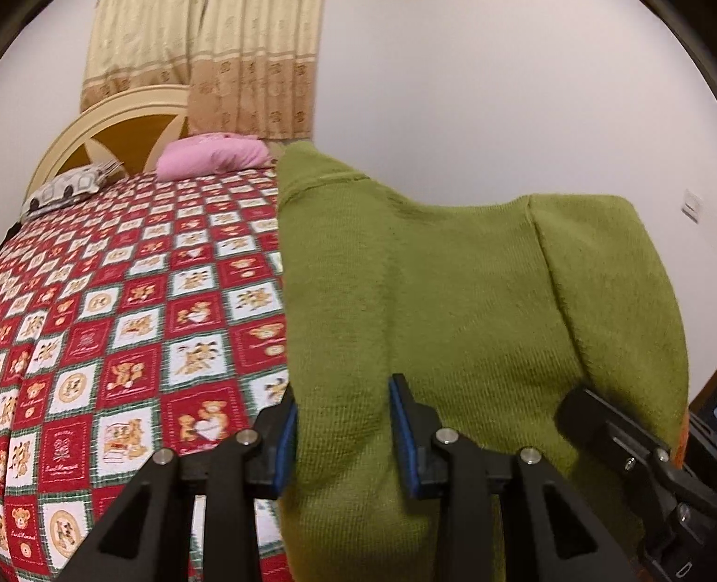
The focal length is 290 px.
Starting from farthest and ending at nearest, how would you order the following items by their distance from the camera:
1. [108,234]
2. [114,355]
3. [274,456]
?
1. [108,234]
2. [114,355]
3. [274,456]

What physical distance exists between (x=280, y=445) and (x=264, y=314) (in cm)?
32.7

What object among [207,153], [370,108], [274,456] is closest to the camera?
[274,456]

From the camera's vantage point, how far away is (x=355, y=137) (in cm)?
198.3

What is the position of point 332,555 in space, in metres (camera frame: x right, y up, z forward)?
(-0.008, -0.092, 0.069)

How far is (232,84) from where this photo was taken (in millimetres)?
1274

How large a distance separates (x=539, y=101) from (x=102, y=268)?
1.73m

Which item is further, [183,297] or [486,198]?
[486,198]

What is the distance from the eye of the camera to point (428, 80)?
1447 mm

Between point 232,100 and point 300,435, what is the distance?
1.87m

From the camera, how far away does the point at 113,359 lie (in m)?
0.26

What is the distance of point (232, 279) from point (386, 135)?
1.87 metres

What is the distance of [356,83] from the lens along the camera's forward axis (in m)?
1.74

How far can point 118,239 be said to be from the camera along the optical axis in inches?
20.72

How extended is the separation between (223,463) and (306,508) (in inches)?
1.47

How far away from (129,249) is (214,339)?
407 mm

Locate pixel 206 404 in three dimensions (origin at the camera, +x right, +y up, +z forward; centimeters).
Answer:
(-15.4, -11.3, 24.7)

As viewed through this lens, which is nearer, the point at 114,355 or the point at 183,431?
the point at 183,431

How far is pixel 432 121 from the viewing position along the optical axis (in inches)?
60.59

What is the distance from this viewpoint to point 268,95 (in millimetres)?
1431

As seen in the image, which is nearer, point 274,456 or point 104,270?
point 274,456

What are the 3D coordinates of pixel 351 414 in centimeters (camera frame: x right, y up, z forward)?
(-0.2, -4.2, 9.4)

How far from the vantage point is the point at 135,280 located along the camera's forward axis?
0.40 meters
